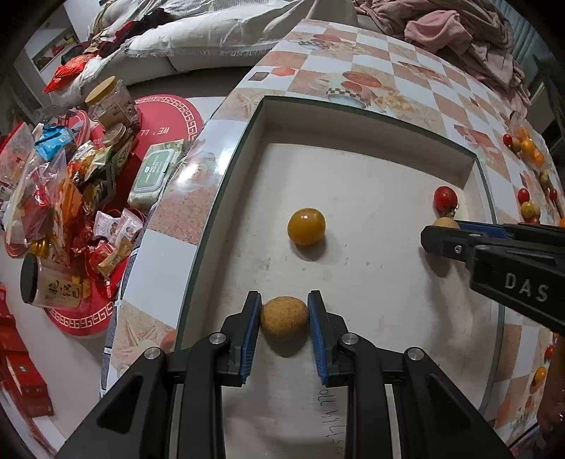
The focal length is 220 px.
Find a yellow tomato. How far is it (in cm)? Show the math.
Pixel: (306, 226)
Opposite edges: (287, 233), (325, 221)
Span in the image = sqrt((325 - 287)**2 + (233 - 221)**2) = 40 px
Real span ~ 2.4 cm
Distance from the camera = focal length * real span / span in the image = 220 * 2.4 / 40 = 13.2 cm
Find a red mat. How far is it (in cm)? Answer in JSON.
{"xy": [165, 119], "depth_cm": 47.2}
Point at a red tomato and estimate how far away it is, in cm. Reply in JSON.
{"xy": [445, 199], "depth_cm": 13.7}
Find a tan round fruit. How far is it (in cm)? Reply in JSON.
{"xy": [284, 316], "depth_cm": 10.6}
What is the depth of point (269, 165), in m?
0.167
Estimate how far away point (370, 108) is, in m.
0.196
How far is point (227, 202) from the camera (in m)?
0.136
